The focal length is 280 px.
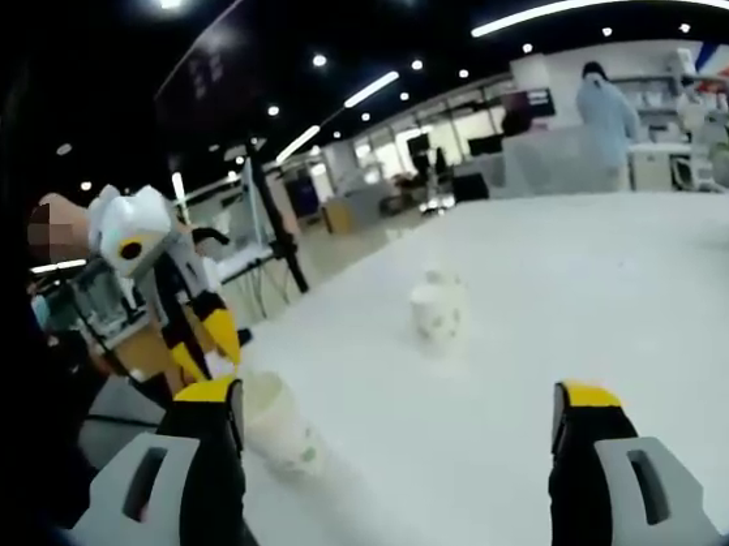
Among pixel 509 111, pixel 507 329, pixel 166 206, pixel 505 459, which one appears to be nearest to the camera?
pixel 505 459

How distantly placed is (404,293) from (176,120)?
0.897m

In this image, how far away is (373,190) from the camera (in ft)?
17.609

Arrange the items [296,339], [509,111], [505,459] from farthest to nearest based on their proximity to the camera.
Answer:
[509,111], [296,339], [505,459]

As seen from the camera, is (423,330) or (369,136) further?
(369,136)

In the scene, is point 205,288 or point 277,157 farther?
point 277,157

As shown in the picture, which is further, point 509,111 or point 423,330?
point 509,111

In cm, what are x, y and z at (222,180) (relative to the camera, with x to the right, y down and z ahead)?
(-322.2, -200.4, 536.4)

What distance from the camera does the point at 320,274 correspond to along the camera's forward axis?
382.9 centimetres

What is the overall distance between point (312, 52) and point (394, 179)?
3152 mm

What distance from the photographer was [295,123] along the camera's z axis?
4.739 m

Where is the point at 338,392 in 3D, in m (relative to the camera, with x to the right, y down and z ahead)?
(-0.037, 0.159, 0.343)

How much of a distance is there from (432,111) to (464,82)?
0.962 metres

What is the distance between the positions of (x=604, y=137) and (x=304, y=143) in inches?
222.50

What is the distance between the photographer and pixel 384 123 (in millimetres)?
5313

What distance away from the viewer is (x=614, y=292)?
0.921 ft

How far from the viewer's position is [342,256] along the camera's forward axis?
4256mm

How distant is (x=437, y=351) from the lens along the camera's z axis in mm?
343

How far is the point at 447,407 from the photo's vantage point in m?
0.258

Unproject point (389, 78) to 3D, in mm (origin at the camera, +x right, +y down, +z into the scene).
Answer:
(323, -3200, 3749)

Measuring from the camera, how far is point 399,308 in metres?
0.505

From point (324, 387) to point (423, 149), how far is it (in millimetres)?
4874

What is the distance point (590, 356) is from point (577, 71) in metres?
5.095
